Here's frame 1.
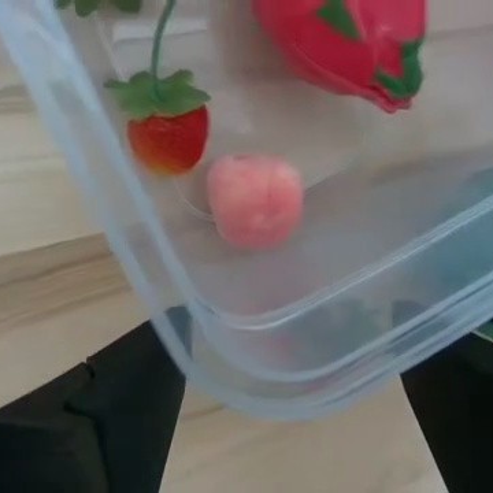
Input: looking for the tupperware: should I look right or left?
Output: right
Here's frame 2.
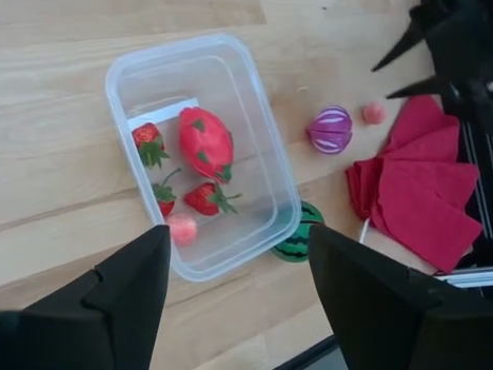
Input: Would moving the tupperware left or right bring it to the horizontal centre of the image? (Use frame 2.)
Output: right
